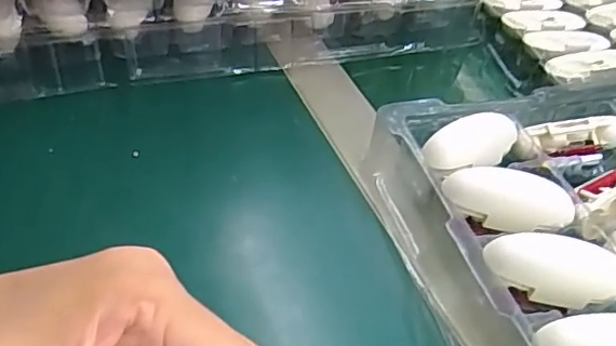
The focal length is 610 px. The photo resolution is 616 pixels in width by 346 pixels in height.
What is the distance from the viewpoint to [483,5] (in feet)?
1.508

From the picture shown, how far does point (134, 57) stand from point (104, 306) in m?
0.275

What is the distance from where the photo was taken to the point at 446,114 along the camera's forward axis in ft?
1.124

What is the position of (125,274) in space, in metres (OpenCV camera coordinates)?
(-0.049, 0.027, 0.165)

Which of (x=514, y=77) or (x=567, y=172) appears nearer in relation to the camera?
(x=567, y=172)

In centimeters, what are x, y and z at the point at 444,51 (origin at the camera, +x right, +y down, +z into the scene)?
(10.2, -9.0, 45.1)

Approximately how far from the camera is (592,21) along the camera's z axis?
46.1 centimetres

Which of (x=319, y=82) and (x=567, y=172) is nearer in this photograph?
(x=567, y=172)

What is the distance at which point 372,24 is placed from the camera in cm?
45.4

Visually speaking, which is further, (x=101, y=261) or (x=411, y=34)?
(x=411, y=34)

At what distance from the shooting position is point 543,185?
29.8cm

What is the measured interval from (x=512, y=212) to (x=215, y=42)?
0.224m

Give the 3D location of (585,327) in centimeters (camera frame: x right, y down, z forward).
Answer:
(11.0, 6.1, 24.2)

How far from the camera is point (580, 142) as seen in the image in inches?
13.75

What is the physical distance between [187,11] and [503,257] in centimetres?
24.5

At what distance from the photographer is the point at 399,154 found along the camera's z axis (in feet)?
1.154

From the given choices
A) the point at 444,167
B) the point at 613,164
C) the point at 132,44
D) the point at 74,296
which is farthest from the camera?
the point at 132,44

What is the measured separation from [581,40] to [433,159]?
203mm

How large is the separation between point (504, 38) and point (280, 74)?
0.179m

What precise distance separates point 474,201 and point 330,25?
20.0 centimetres

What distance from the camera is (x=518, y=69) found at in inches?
17.29

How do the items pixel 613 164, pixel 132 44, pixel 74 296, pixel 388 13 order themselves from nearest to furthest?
1. pixel 74 296
2. pixel 613 164
3. pixel 132 44
4. pixel 388 13

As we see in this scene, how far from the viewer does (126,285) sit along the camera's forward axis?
16.2 cm
